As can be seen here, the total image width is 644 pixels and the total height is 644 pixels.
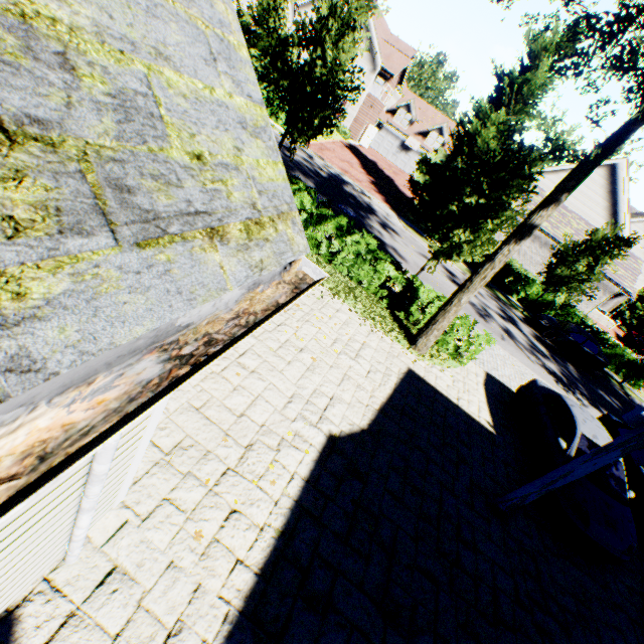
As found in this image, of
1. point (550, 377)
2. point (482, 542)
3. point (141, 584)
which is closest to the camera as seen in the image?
point (141, 584)

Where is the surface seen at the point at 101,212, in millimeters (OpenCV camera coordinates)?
(-699, -345, 1019)

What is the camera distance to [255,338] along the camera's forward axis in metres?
6.62

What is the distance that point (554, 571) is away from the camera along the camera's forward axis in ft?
20.7

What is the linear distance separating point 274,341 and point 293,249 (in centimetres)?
493

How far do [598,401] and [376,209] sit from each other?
55.6 ft

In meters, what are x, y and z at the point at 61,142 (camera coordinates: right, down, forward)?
(-0.77, -0.53, 0.95)

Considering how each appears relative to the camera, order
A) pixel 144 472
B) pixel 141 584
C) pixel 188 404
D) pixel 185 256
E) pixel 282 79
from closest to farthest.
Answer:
1. pixel 185 256
2. pixel 141 584
3. pixel 144 472
4. pixel 188 404
5. pixel 282 79

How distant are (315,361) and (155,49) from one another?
6.12m

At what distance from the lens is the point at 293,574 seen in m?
3.94

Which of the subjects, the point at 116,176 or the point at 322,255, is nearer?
the point at 116,176

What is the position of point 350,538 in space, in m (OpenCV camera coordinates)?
(0.41, 3.12, 4.63)

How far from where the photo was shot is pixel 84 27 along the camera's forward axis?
1063mm

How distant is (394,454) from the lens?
6.32 metres

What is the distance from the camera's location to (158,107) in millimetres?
1288

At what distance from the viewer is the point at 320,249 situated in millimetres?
11094

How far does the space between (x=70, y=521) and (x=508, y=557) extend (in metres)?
6.95

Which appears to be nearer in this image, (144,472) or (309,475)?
(144,472)

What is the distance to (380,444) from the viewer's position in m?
6.31

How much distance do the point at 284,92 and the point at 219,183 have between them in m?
13.3

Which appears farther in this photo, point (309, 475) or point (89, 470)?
point (309, 475)

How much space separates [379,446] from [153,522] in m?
4.02

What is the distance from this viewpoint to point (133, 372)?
120 centimetres
